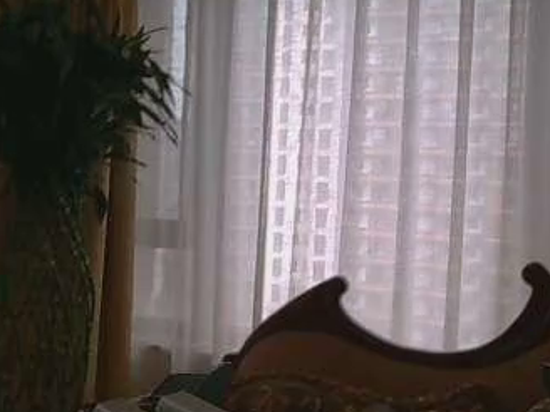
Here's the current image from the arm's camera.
How far is the spot at x=495, y=375 from me, looking through this camera? Report lengths in meters.
1.61
Find the distance between the spot at x=346, y=91 and the camera. Report lengths in meters.
2.52
What depth would a depth sensor at the camera report for the spot at x=119, y=20? Report lengths in meters.
2.79
How much is the distance from the spot at x=331, y=81 to the spot at x=495, y=375? Report lengths in meters.
1.36
